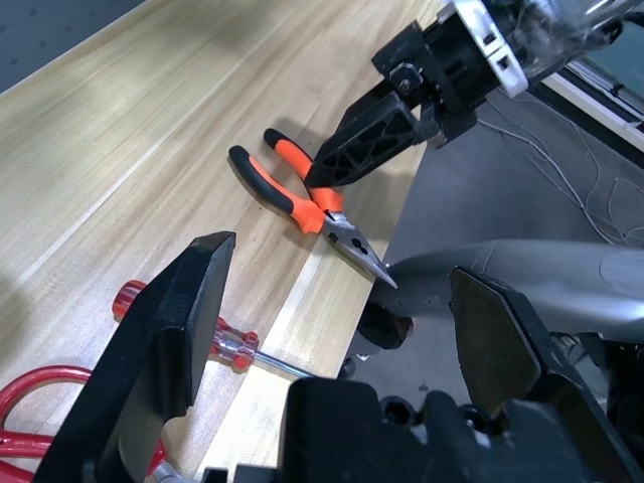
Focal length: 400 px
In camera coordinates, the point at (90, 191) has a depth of 268 mm.
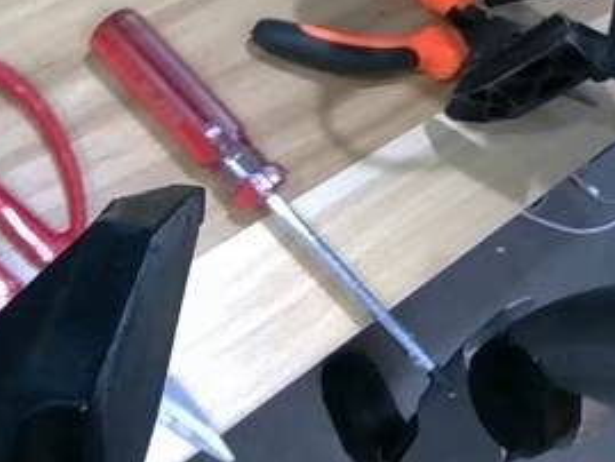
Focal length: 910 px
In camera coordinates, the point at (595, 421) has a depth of 609 mm.
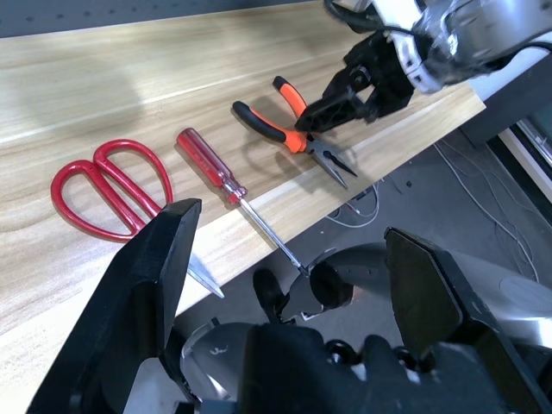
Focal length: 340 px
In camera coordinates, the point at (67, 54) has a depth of 333 mm.
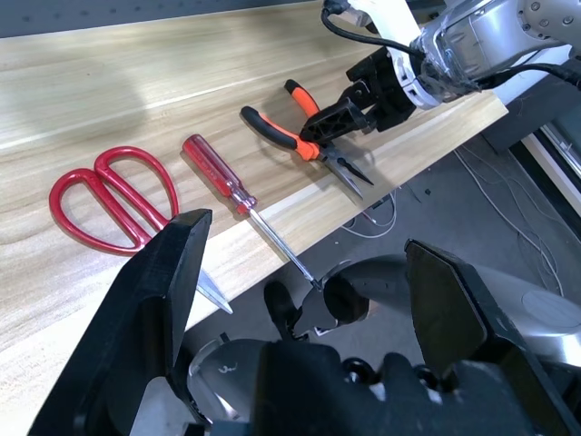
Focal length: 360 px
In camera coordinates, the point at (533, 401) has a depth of 70 mm.
